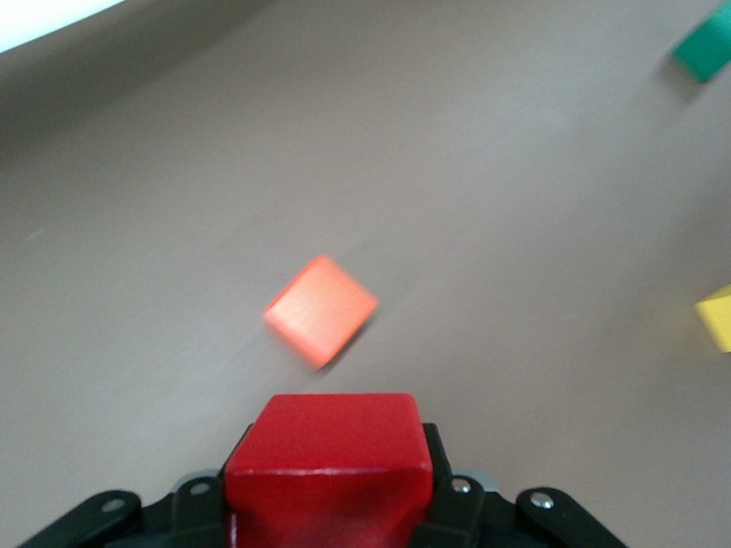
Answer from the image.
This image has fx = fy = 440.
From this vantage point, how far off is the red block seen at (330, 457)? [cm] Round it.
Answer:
Close to 11 cm.
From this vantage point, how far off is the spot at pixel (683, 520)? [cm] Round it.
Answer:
Close to 34 cm.
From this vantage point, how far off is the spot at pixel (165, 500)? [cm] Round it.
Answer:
Close to 11 cm.
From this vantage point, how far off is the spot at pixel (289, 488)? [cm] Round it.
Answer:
Close to 11 cm.
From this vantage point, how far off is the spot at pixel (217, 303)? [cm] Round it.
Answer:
Close to 31 cm.
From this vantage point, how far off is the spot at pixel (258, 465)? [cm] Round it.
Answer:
Close to 11 cm.
